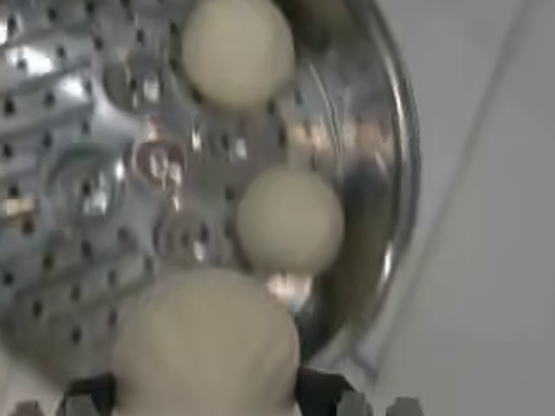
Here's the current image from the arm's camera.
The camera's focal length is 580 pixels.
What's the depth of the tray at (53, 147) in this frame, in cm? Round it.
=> Maybe 34 cm.
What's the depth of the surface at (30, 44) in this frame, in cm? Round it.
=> Maybe 33 cm.
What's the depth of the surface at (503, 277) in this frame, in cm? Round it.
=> Maybe 62 cm.
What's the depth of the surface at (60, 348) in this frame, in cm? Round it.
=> Maybe 33 cm.
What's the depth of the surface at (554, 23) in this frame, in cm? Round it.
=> Maybe 77 cm.
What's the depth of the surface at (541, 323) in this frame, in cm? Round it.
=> Maybe 56 cm.
